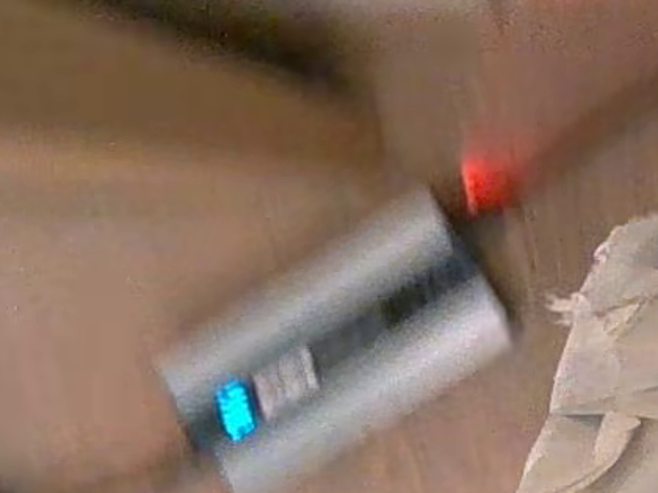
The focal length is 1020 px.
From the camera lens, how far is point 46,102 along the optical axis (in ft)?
1.152

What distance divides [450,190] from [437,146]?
0.104 ft

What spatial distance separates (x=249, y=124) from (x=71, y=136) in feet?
0.482

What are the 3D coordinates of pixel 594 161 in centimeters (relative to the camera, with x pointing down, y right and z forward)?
(-5.9, 18.1, 67.8)

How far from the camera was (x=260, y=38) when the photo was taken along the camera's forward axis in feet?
2.398

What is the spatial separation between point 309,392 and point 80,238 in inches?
8.64

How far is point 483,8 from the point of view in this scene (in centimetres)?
69.4

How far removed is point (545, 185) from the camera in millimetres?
690

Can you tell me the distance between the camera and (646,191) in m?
0.661

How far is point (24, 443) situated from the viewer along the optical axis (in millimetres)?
822

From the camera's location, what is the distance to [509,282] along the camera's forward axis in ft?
2.307

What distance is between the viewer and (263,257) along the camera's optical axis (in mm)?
758

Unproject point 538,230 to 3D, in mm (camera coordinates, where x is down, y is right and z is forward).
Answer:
(-11, 145, 693)

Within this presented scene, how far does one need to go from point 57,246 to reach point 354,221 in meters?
0.223

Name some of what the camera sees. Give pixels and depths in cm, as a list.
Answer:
- power brick (334,367): 68.8 cm
